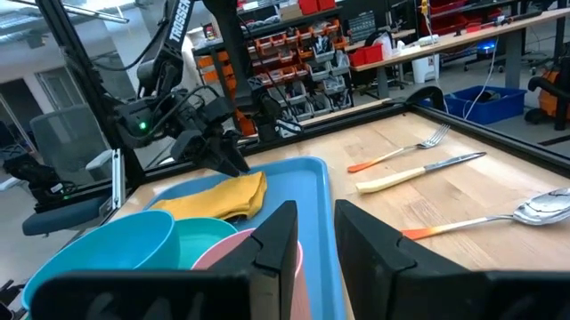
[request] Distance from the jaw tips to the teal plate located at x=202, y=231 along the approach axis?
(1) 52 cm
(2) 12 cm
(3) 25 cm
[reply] (3) 25 cm
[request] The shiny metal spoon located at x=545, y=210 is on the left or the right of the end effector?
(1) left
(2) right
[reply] (2) right
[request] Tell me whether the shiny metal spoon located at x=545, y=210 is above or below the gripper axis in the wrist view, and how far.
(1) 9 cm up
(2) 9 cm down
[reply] (2) 9 cm down
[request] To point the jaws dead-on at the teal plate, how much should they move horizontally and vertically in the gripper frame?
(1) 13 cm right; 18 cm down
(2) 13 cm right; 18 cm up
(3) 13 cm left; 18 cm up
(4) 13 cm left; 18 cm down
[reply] (4) 13 cm left; 18 cm down
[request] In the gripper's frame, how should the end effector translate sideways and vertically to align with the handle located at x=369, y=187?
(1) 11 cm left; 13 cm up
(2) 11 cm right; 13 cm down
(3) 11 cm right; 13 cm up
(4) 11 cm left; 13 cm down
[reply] (2) 11 cm right; 13 cm down
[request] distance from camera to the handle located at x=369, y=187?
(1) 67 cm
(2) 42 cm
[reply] (2) 42 cm
